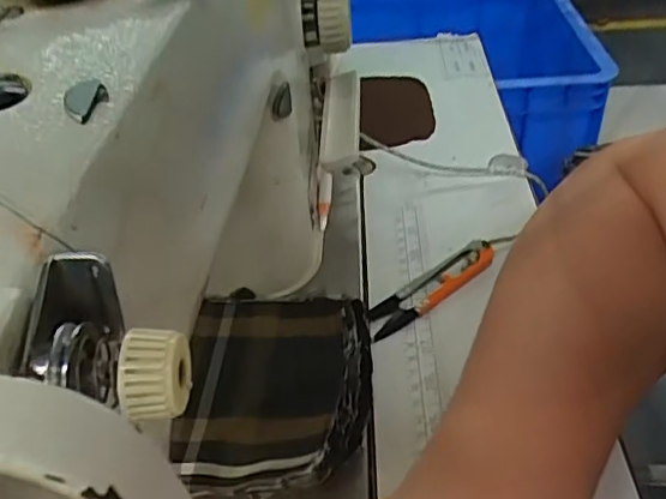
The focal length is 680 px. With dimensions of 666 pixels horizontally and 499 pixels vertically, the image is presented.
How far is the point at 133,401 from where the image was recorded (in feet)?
0.350

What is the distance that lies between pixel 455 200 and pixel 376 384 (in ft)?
0.552

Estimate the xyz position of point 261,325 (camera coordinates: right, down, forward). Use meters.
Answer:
(-0.040, 0.043, 0.383)

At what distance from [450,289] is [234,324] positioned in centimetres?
12.9

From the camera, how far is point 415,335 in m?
0.387

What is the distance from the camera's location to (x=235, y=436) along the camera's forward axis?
0.331 metres

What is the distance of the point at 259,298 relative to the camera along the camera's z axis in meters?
0.409

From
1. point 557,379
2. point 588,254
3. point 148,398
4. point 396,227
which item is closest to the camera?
point 148,398

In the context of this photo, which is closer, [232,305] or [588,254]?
[588,254]

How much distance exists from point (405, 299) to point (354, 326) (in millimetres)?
44

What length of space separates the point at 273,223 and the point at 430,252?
104 mm

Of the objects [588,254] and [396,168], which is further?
[396,168]

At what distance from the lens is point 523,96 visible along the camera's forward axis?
0.705 m

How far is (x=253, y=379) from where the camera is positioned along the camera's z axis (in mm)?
357

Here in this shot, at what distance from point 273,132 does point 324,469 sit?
0.170m

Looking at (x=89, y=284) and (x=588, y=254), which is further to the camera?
(x=588, y=254)

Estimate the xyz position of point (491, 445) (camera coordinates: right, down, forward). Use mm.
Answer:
(61, 76, 265)

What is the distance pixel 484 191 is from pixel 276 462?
0.825ft

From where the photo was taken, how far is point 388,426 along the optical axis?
13.35 inches

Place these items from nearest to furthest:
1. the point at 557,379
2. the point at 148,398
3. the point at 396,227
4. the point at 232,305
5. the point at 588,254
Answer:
the point at 148,398 → the point at 557,379 → the point at 588,254 → the point at 232,305 → the point at 396,227

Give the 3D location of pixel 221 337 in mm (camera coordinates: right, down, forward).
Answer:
(-62, 49, 382)

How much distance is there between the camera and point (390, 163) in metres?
0.490

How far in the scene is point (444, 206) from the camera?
1.543 ft
